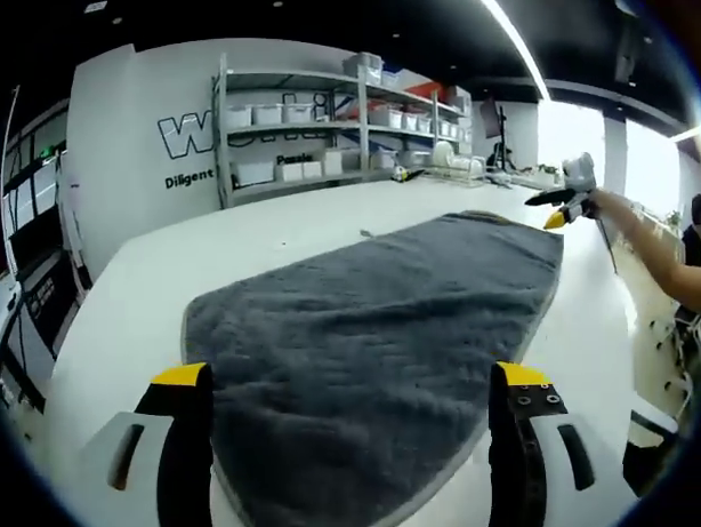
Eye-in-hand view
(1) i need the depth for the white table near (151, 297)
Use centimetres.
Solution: Its depth is about 29.0 cm.
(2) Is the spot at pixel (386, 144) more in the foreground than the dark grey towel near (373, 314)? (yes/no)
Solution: no
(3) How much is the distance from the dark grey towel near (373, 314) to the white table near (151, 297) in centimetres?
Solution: They're about 34.8 cm apart.
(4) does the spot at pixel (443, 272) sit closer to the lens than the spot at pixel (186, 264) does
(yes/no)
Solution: yes
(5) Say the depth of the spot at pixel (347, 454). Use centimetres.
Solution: I'd estimate 11.4 cm.
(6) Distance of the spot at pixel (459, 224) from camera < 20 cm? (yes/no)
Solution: no
